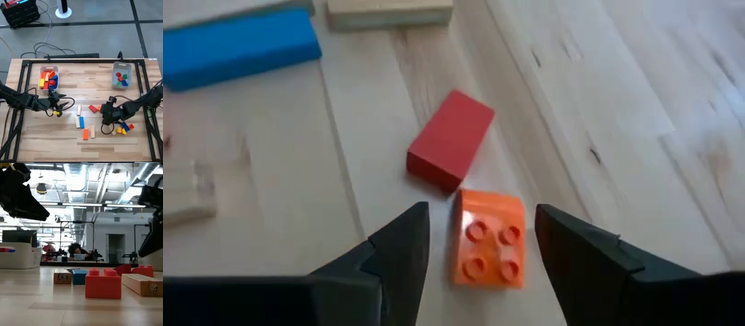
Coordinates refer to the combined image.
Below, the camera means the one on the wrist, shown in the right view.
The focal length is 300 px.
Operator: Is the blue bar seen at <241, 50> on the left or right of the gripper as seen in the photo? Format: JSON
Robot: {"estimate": "left"}
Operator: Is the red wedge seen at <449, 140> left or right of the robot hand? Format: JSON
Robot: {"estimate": "left"}
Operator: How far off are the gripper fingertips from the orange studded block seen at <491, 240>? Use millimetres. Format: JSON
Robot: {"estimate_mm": 30}
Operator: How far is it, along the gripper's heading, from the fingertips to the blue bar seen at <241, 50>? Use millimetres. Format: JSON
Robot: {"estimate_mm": 65}
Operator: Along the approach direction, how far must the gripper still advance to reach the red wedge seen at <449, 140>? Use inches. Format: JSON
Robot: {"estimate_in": 1.9}
